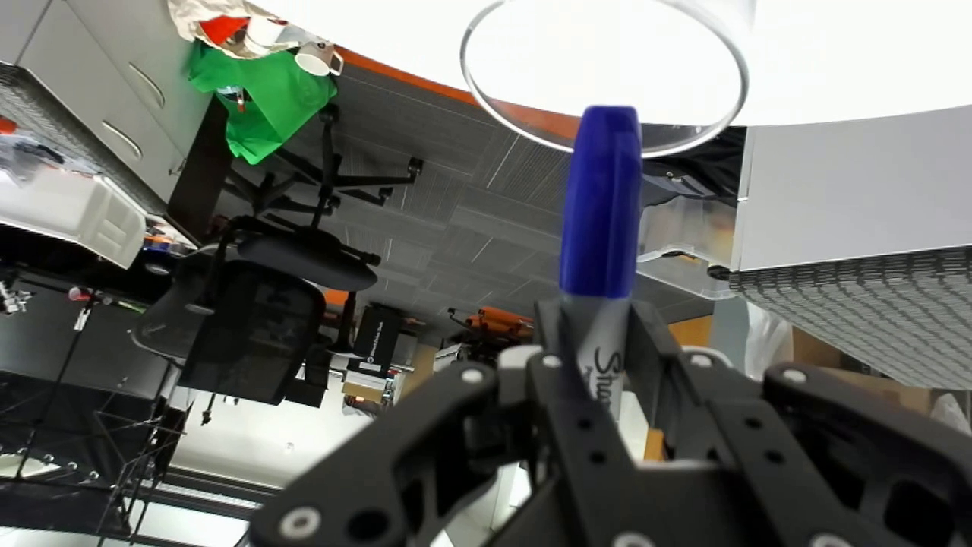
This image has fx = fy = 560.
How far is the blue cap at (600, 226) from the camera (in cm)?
13.6
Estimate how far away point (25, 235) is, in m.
3.319
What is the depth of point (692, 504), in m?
0.087
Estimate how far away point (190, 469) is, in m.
6.537
